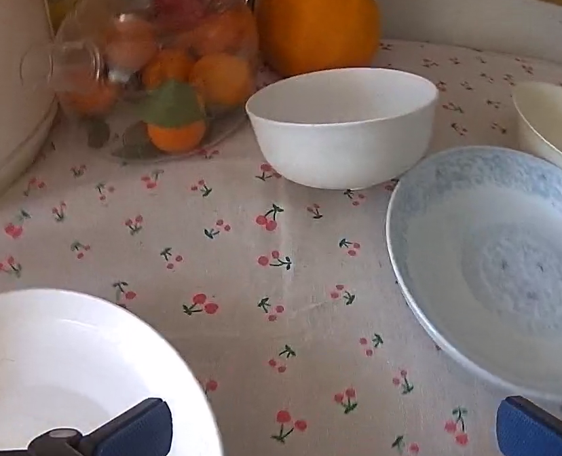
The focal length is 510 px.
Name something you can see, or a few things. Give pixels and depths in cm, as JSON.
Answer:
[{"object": "cherry-print tablecloth", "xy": [229, 257], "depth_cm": 28.1}, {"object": "white plate", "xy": [18, 387], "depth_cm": 21.5}]

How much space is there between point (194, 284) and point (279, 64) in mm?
189

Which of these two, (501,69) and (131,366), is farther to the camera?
(501,69)

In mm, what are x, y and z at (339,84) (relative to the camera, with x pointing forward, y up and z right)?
(328, 97, 37)

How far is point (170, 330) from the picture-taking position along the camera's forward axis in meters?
0.25

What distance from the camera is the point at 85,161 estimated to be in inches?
12.47

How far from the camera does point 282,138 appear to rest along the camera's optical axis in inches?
10.41

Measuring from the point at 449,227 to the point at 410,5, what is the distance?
0.27m

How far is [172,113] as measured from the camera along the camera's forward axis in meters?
0.30

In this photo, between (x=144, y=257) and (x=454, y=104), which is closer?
(x=144, y=257)

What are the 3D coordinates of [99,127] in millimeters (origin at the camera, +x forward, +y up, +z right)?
(312, 67, -119)

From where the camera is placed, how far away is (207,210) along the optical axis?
0.986ft

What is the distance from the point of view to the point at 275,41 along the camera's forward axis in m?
0.36

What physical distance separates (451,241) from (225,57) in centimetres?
19.1

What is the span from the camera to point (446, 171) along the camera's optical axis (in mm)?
314

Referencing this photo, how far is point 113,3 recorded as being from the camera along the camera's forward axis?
26.0cm

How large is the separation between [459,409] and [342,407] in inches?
2.46

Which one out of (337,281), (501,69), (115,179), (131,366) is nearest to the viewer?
(131,366)
